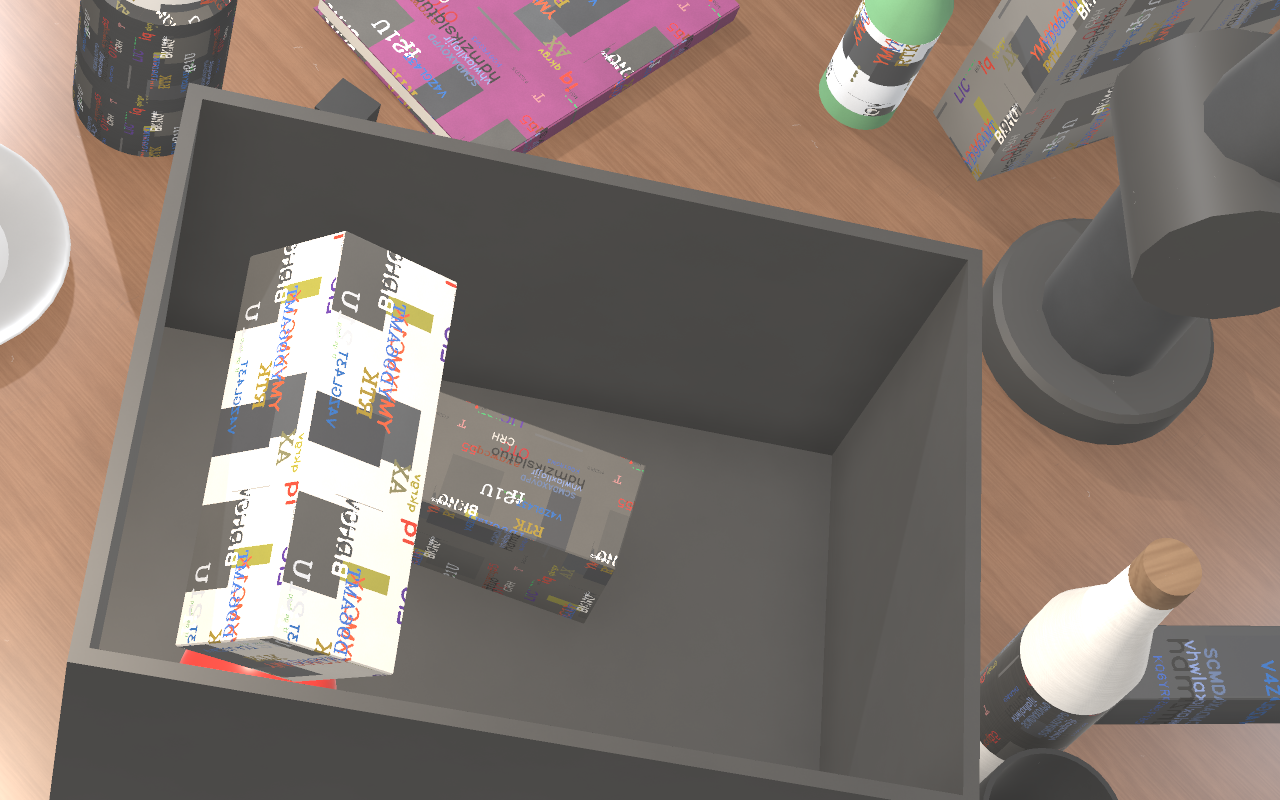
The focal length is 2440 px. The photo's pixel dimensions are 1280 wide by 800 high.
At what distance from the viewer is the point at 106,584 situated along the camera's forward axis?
3.666 feet

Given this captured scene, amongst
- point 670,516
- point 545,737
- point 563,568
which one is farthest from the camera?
point 670,516

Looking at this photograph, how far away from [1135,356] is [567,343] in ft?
1.132

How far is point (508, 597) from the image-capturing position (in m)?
1.313

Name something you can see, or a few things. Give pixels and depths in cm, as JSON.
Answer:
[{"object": "bottle", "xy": [1080, 655], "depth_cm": 120.5}, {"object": "book", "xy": [516, 57], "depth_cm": 147.2}]

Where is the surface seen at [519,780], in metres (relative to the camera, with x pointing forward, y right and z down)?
(1.085, -0.054, 0.169)

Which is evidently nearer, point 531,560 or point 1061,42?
point 531,560

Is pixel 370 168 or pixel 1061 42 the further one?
pixel 1061 42

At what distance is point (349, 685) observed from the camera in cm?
126.7

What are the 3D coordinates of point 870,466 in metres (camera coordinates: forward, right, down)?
(1.325, 0.125, 0.036)

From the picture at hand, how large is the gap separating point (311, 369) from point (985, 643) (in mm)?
453

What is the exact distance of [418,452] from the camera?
1159 millimetres

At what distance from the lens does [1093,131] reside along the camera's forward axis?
1556 mm

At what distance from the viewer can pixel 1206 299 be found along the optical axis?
1337 millimetres

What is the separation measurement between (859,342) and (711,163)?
234 mm

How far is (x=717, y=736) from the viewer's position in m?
1.305

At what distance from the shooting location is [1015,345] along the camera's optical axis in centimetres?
143.8

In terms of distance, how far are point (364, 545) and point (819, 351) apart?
303mm
